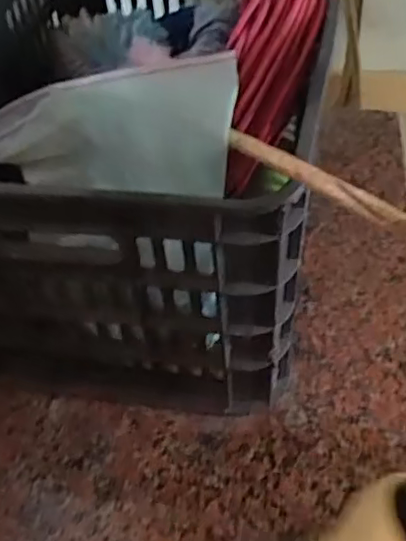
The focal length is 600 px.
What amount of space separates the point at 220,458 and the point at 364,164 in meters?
0.45

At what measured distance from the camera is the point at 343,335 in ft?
1.98

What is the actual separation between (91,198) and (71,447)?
27.3 cm

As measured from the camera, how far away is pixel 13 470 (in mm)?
535

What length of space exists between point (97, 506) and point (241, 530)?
124mm

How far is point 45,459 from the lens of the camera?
537 millimetres

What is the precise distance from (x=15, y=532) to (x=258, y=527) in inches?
7.86

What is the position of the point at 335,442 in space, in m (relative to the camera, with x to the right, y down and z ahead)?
(0.118, 0.153, 0.525)

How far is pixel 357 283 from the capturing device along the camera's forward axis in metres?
0.64

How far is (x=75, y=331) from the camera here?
504 mm

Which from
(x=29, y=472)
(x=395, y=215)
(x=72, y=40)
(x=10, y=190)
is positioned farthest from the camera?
(x=72, y=40)

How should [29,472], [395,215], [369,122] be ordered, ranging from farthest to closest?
[369,122], [29,472], [395,215]

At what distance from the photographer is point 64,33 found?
2.202 feet

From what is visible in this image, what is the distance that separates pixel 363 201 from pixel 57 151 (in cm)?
27.3

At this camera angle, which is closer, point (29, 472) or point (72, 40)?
point (29, 472)

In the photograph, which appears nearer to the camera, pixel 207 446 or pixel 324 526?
pixel 324 526

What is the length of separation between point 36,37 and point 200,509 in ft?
1.78

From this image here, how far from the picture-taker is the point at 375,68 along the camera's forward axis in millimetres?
1890

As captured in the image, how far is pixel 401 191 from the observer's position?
2.475 ft

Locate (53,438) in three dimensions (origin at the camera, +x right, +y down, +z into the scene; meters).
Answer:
(-0.137, 0.154, 0.553)

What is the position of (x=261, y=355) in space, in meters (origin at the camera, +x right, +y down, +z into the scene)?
(0.048, 0.070, 0.490)

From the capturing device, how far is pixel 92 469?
528 millimetres

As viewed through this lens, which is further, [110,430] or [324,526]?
[110,430]
